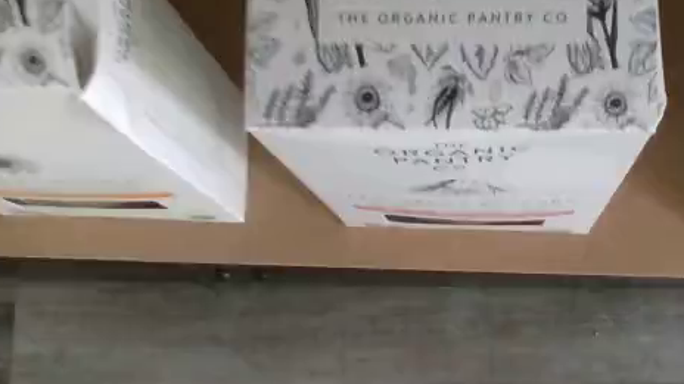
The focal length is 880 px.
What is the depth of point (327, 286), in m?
0.507
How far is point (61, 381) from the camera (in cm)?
50.4
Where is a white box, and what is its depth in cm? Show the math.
Location: (442, 83)
Endpoints: (248, 76), (662, 76)
Size in the image = 662 - 248 = 414 px
Real size ~ 11.9 cm
Depth = focal length * real size / size in the image = 880 * 11.9 / 414 = 25.3 cm
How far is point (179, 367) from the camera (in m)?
0.503
